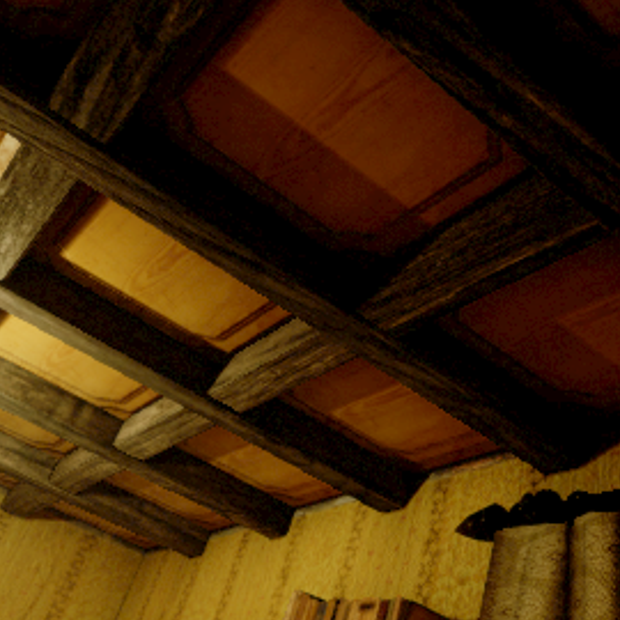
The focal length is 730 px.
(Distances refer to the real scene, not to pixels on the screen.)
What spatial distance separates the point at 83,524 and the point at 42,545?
0.24 m

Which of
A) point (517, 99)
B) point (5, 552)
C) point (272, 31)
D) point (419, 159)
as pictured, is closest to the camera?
point (517, 99)

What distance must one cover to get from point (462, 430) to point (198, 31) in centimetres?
159

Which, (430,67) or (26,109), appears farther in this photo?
(26,109)

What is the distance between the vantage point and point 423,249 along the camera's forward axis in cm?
174

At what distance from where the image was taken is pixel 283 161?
1.68 meters

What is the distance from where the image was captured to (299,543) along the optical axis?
11.0 ft

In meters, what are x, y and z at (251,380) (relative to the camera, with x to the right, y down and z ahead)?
(-0.17, 0.21, 2.36)

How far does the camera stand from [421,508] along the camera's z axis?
2.74 meters

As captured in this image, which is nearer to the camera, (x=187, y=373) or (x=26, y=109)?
(x=26, y=109)

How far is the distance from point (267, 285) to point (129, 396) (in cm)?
134

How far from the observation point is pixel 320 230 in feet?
6.05

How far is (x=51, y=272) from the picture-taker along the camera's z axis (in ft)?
7.83

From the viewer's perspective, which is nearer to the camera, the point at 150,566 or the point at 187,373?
the point at 187,373

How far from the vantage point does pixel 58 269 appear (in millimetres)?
2385

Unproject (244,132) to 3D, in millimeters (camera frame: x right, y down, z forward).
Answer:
(-140, -403, 1640)

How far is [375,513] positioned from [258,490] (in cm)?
70

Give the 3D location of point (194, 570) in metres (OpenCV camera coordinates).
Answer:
(-0.58, 1.34, 4.14)

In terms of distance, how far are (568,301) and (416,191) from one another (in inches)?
19.6

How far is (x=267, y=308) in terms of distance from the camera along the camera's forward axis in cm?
222

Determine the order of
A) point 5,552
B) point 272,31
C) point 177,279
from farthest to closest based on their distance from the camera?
point 5,552
point 177,279
point 272,31

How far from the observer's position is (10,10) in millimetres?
1560

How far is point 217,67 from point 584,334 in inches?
44.4
